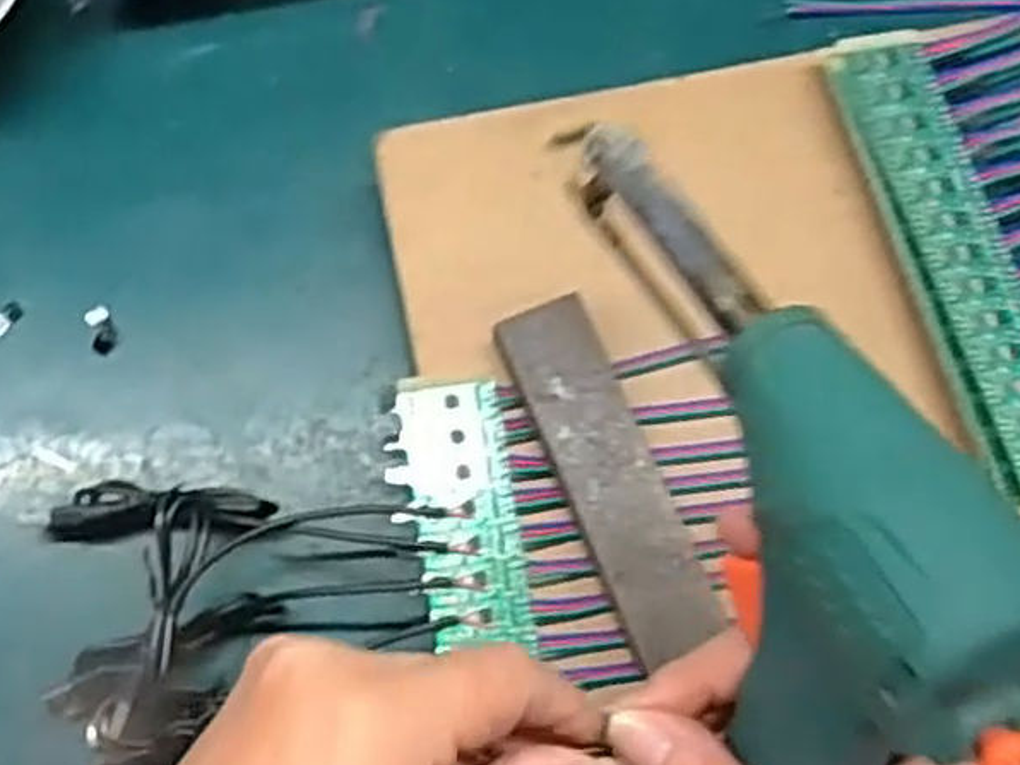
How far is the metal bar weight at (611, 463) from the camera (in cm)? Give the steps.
Edges: (536, 306), (690, 653)
Physical size ~ 12.3 cm
Size in the image = sqrt((690 - 536)**2 + (653 - 306)**2) = 380 px
Focal length ~ 1170 px
Depth = focal length * physical size / size in the image = 1170 * 12.3 / 380 = 37.9 cm
